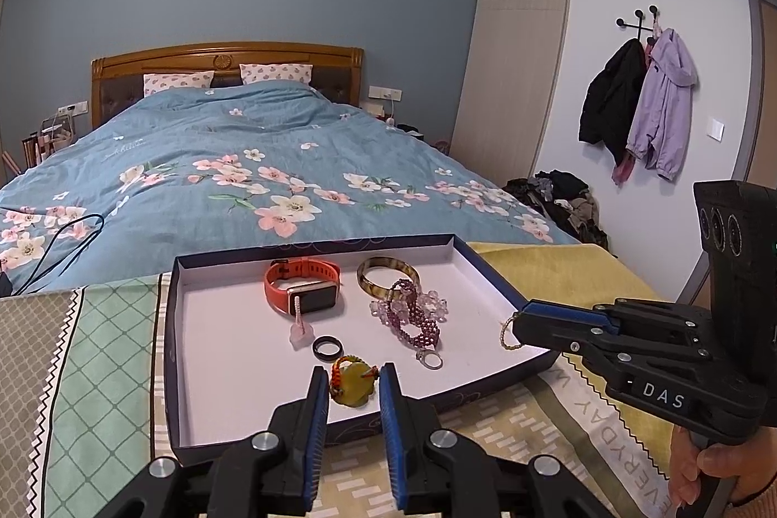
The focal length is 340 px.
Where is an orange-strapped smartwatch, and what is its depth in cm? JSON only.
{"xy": [319, 294], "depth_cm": 27.8}
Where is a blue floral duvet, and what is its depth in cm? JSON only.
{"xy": [260, 164], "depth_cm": 79.8}
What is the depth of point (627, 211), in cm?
124.8
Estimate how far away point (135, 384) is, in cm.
19.8
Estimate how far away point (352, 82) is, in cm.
197.5
